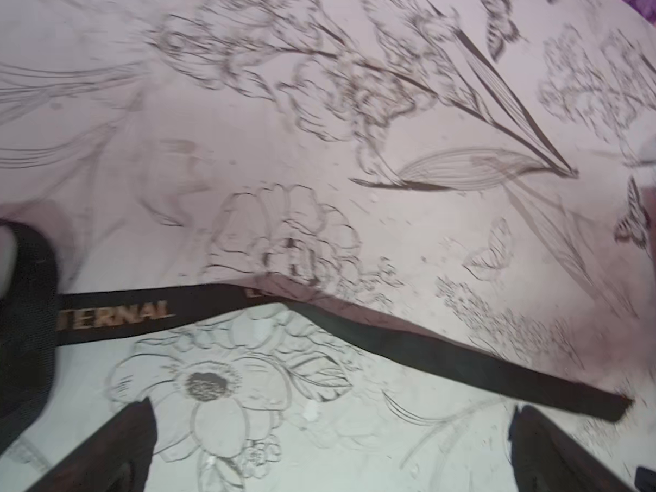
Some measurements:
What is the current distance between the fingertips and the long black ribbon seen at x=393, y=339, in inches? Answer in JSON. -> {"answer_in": 7.0}
